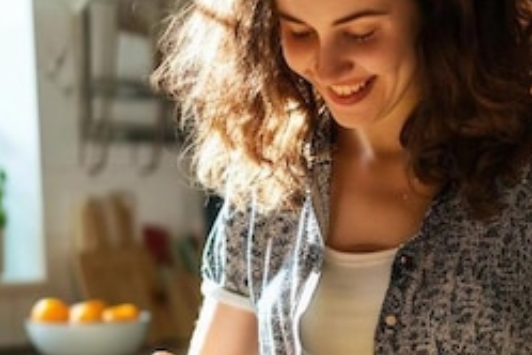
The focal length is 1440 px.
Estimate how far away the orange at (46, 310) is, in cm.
281.6
